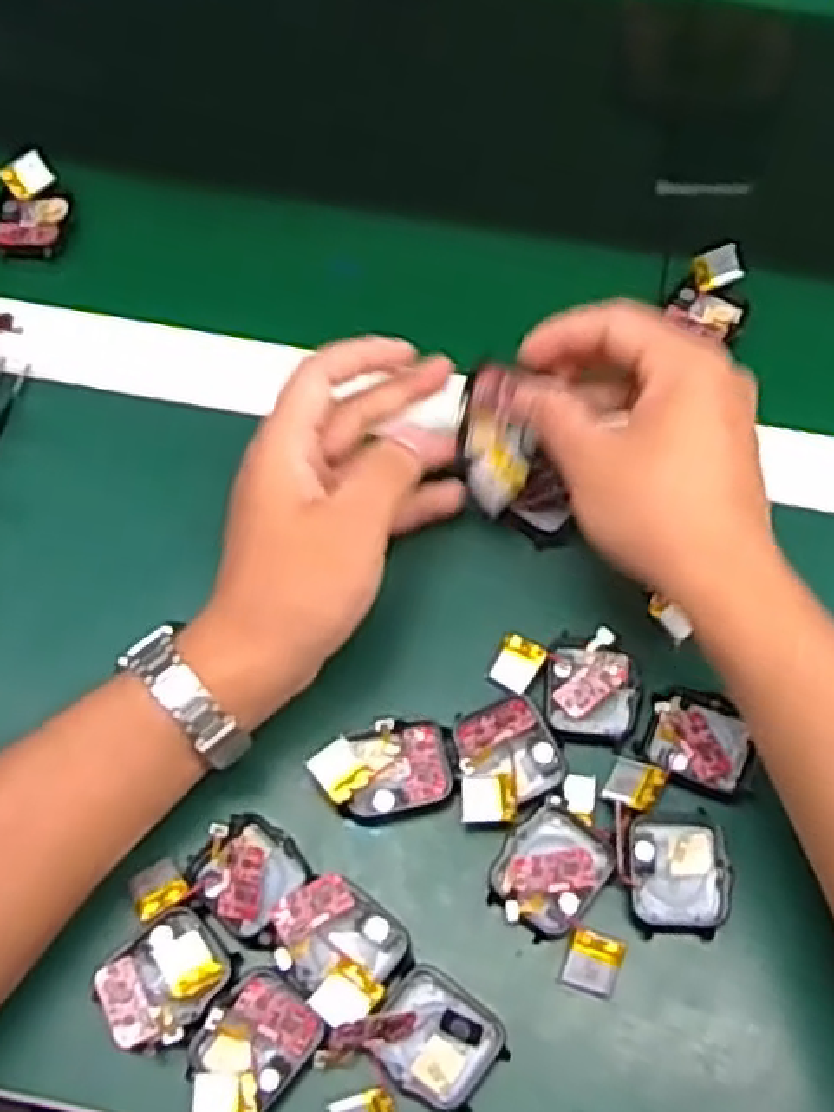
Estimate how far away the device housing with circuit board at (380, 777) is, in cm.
43.7
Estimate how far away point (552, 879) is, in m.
0.415
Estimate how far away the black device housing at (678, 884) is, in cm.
42.3
